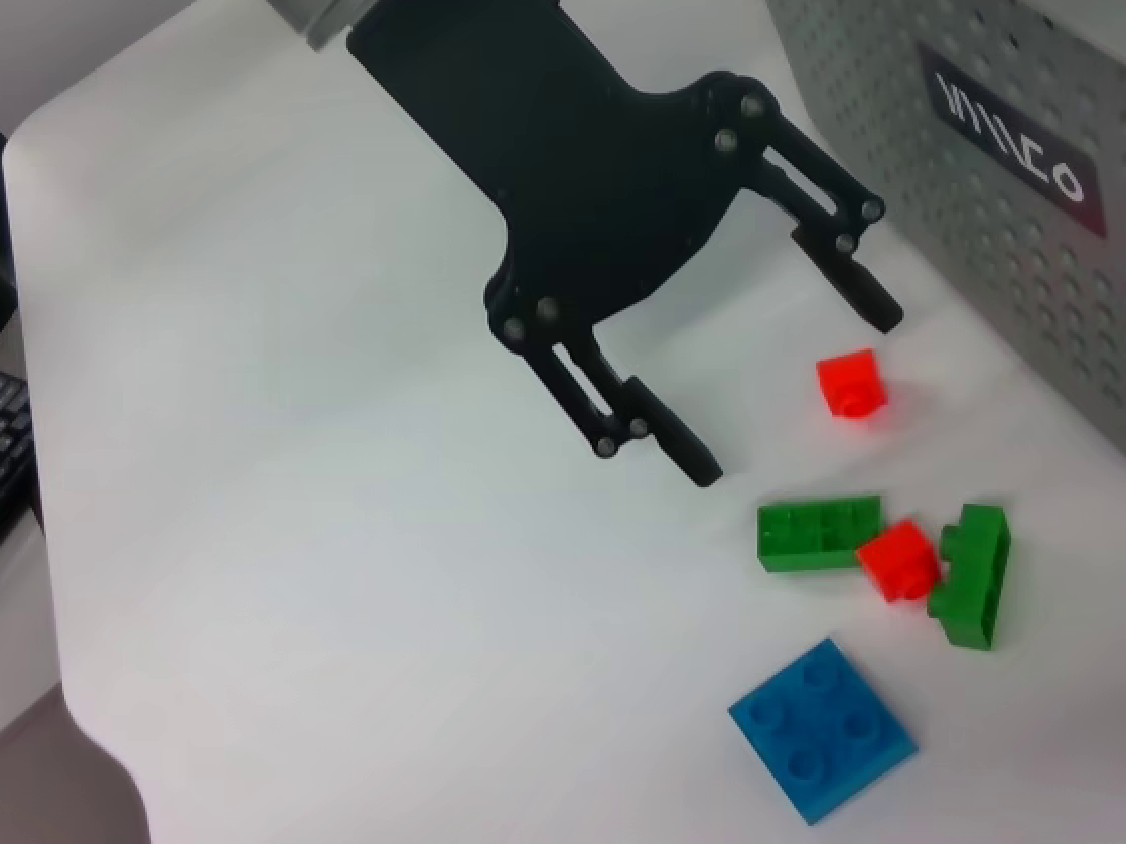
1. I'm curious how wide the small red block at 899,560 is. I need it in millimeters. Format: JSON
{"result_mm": 16}
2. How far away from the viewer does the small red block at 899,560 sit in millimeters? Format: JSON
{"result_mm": 297}
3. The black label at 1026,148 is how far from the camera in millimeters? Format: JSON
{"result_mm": 238}
